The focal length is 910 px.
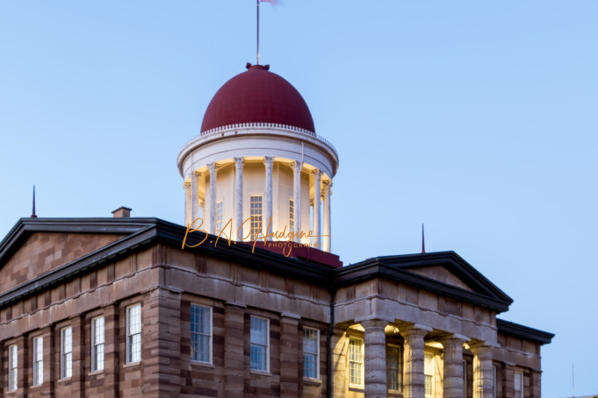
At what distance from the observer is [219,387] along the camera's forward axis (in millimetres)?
38059

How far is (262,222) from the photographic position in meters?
51.7

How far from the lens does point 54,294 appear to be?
1711 inches

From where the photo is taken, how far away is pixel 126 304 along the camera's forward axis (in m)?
38.3

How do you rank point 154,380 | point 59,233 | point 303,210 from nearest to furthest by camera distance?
1. point 154,380
2. point 59,233
3. point 303,210

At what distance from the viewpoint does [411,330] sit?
1743 inches

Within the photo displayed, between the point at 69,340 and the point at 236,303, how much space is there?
29.1 ft

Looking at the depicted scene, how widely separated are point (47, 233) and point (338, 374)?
15882 mm

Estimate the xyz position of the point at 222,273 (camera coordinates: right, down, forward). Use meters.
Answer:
(-3.31, 3.25, 39.09)

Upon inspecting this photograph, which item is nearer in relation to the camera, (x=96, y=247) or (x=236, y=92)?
(x=96, y=247)

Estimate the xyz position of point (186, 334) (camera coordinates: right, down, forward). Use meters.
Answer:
(-4.64, 5.60, 37.10)

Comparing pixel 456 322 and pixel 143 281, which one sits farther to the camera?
pixel 456 322

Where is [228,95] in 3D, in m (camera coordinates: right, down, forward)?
(-4.28, -6.26, 55.32)

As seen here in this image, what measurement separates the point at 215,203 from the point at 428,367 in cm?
1530

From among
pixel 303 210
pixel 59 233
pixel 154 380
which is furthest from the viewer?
pixel 303 210

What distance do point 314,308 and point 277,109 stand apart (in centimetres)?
1528

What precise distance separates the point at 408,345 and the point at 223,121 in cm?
1834

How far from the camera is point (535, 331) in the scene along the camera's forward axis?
60752mm

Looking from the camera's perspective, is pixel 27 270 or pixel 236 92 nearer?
pixel 27 270

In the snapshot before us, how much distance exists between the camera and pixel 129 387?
37472 mm

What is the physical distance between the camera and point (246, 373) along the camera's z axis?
39.2m

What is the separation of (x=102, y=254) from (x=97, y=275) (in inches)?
63.3

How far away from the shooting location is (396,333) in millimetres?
47881
